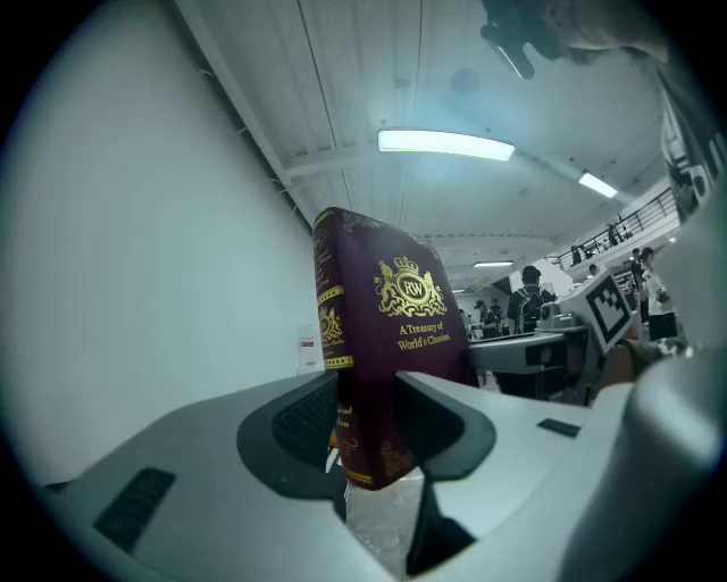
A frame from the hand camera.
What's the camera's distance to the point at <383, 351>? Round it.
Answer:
about 0.1 m
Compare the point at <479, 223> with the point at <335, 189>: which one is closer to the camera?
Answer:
the point at <335, 189>
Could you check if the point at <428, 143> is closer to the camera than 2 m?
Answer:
yes
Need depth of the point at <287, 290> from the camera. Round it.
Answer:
about 1.8 m
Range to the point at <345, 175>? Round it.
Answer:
about 1.7 m
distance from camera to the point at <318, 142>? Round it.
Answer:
about 1.2 m
